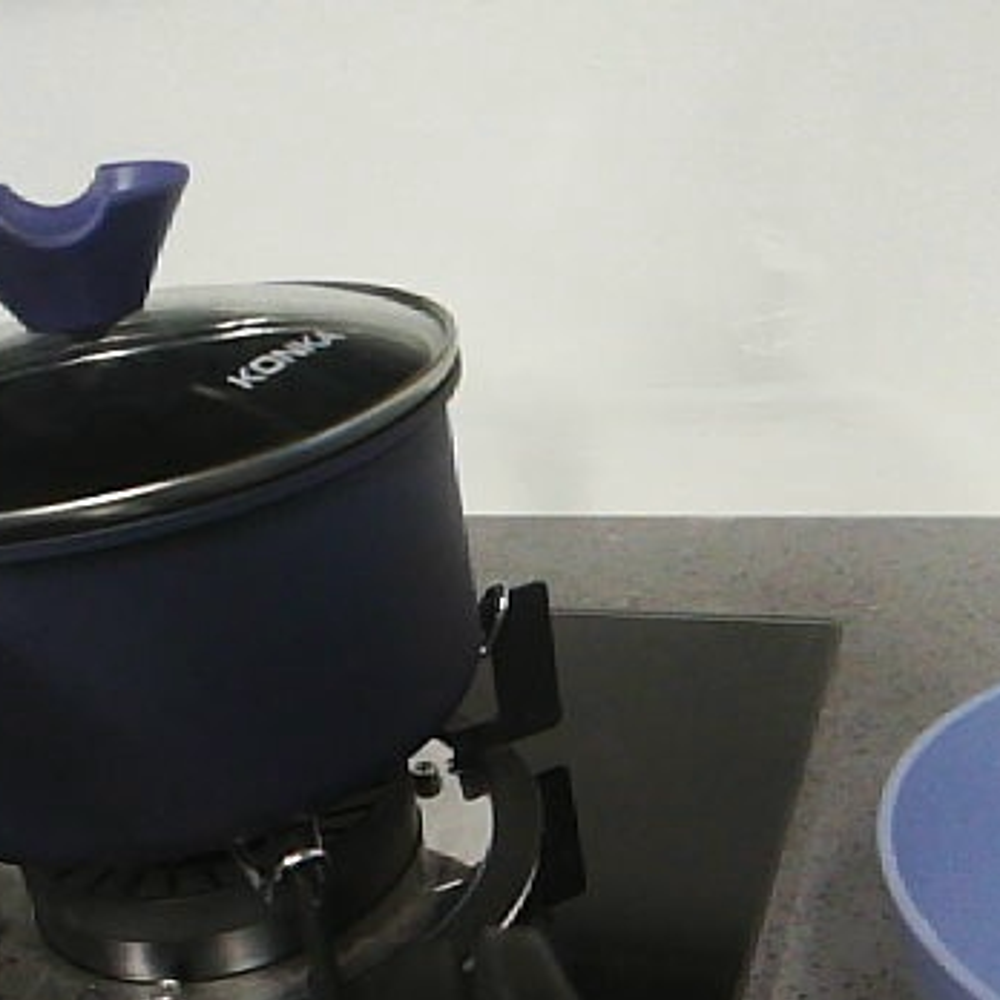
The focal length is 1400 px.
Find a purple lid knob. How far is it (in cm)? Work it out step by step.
Position in the image: (70, 265)
Endpoints: (53, 206), (76, 334)
Apparent size = √((76 - 53)² + (334 - 206)²) = 130 px
Real size ≈ 2.9 cm
Distance = focal length · real size / apparent size = 1400 · 2.9 / 130 = 31.2 cm
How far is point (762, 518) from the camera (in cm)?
59.1
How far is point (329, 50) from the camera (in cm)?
55.7
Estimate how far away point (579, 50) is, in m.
0.532
